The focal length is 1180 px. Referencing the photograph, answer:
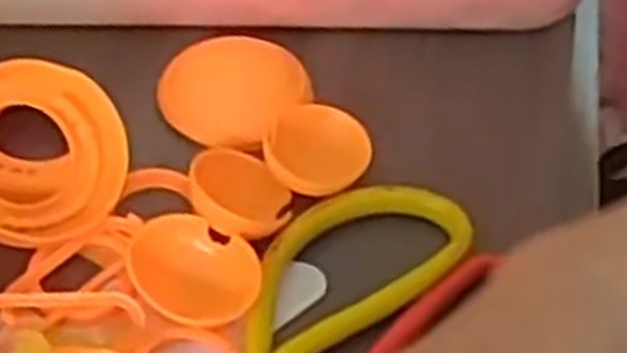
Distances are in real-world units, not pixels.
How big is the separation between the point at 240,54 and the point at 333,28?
0.143 feet

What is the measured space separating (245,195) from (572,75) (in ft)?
0.509

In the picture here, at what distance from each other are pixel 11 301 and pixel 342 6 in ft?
0.571

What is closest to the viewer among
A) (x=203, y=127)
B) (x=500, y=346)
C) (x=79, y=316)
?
(x=500, y=346)

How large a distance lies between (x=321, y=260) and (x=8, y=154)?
0.359ft

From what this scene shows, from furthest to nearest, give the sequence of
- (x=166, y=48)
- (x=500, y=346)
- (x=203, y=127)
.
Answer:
(x=166, y=48), (x=203, y=127), (x=500, y=346)

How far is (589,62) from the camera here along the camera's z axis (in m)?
0.470

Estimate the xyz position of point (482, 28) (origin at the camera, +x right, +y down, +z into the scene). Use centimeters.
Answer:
(6.5, -5.7, 46.0)

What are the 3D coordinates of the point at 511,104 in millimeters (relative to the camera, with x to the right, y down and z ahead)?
(75, -27, 455)

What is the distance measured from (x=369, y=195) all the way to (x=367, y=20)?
0.093m

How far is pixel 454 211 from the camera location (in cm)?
39.0

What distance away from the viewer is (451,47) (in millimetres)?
459

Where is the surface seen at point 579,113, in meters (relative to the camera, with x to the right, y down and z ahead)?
(0.102, -0.024, 0.462)

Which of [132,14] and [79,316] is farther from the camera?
[132,14]

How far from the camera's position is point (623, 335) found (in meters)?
0.224

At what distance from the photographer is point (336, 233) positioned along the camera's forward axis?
15.22 inches

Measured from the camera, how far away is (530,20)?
46.0cm

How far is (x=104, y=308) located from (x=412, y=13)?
0.173m

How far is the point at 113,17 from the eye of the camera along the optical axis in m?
0.452

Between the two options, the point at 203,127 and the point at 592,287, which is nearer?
the point at 592,287

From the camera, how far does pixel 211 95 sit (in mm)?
420

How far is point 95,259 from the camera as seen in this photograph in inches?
14.96

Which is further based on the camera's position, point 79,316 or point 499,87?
point 499,87
